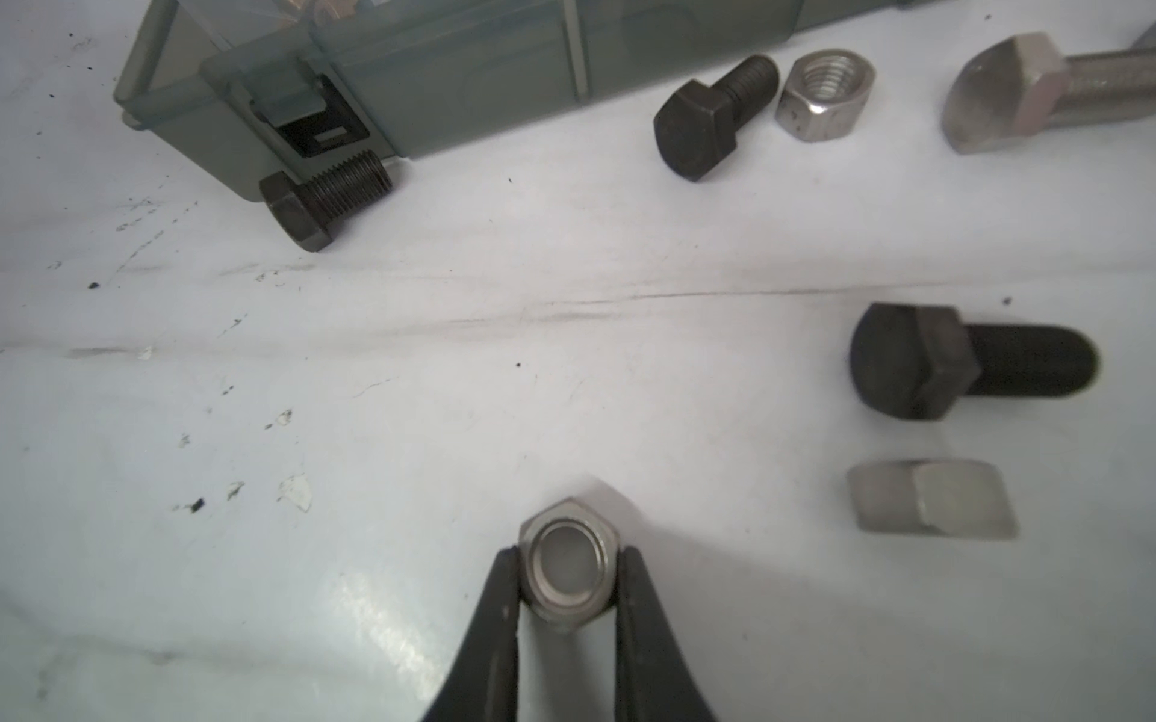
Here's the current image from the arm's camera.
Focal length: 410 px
Should someone behind the camera, looking the same way, grab the nut at (832,76) with their right or left hand if they want to reach across their body?
Answer:
Left.
If something struck the nut at (832,76) on its right as seen in the photo, would the nut at (832,76) move toward the middle or the edge of the frame?
Answer:
The middle.
